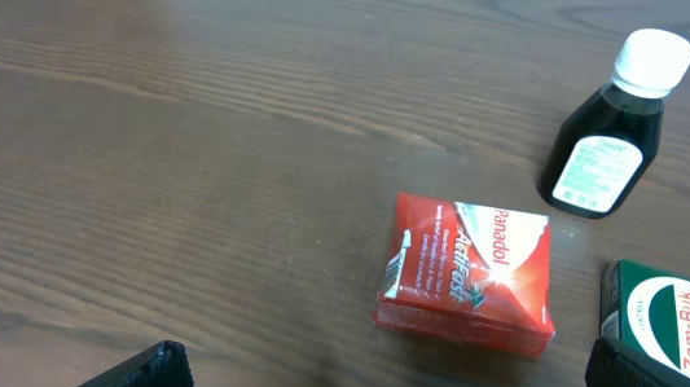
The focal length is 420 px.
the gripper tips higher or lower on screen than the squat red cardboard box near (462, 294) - Lower.
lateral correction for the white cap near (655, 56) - Right.
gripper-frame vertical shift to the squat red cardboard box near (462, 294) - 51 mm down.
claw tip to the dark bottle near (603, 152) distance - 197 mm.
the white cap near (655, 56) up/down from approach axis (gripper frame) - 52 mm up.
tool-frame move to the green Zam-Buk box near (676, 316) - 144 mm right, 61 mm down, 88 mm forward.
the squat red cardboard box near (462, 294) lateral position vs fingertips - 40 mm right.
